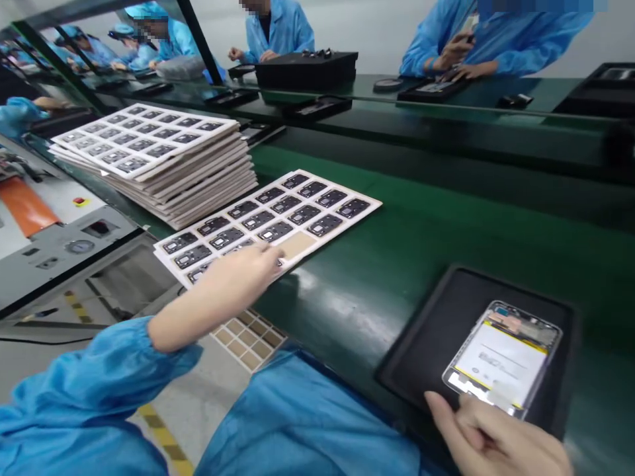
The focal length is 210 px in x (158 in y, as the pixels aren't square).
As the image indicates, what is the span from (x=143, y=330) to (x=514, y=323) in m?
0.43

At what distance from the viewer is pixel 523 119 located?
730 mm

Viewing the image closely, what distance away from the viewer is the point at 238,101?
1.03 meters

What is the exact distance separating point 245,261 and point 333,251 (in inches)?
7.33

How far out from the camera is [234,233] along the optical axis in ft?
1.41

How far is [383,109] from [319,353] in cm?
106.9

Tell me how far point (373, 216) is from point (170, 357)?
1.362 feet

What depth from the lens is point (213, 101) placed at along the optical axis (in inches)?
38.85

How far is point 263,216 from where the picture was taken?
1.490ft

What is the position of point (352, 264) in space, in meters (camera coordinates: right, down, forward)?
(0.057, 0.062, 0.375)

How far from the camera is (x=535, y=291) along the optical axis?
0.32 m

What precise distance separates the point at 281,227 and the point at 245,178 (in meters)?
0.22

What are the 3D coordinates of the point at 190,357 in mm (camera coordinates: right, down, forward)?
(-144, 179, 222)

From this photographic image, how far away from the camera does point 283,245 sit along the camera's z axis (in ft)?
1.30

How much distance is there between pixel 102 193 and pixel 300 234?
0.65m

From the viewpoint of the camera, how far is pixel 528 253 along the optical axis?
0.35 m

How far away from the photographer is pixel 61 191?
57.8cm

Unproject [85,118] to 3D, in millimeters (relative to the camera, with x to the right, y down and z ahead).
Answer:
(-937, -641, 774)
